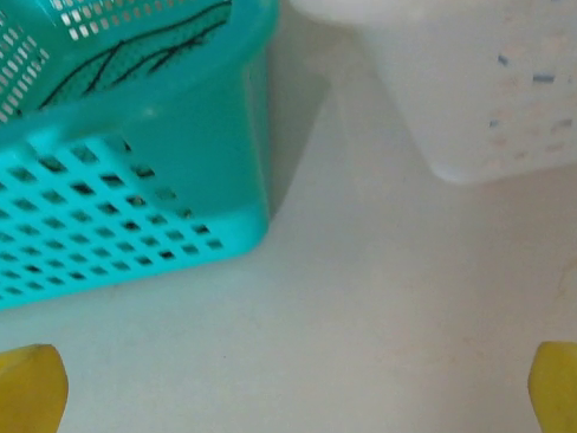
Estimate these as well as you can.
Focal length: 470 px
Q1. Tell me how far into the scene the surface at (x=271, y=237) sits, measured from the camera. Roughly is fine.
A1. 21 cm.

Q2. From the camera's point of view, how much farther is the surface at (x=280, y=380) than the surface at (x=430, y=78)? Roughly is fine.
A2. Depth difference is 3 cm.

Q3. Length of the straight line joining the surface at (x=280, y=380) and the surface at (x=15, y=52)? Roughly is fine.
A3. The distance is about 36 cm.

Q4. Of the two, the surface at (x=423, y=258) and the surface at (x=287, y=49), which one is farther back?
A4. The surface at (x=287, y=49) is further away.

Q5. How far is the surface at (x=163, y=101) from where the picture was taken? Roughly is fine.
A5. About 10 cm from the camera.

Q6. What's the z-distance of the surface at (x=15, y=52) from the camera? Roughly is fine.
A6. Close to 37 cm.

